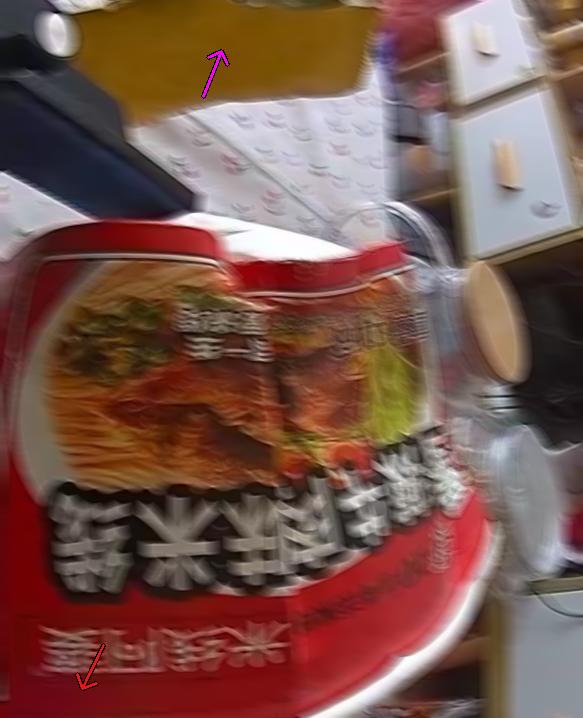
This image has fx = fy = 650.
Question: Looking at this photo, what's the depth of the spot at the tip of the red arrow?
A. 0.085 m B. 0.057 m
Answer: A

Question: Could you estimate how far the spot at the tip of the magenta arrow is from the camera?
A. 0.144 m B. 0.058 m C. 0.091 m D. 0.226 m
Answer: D

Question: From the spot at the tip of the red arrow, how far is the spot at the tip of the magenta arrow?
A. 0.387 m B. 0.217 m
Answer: B

